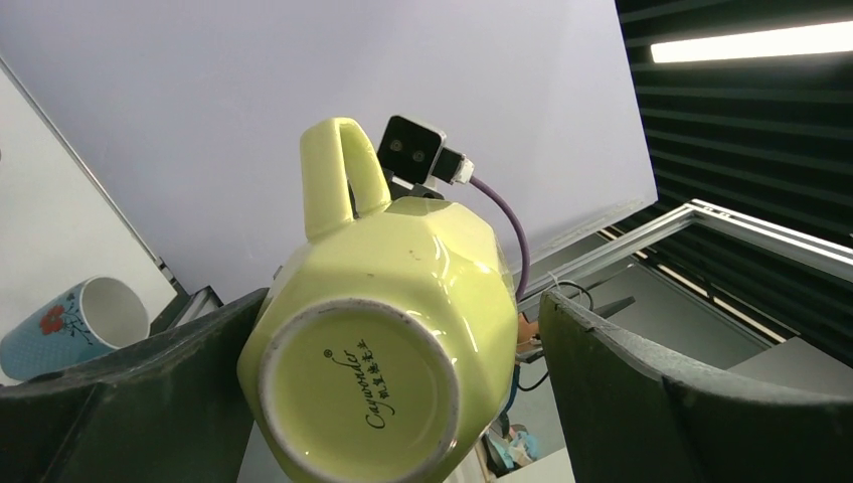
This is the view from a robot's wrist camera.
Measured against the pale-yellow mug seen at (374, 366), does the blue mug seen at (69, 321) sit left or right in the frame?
left
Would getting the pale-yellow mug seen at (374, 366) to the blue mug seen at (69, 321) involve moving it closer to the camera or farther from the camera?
farther
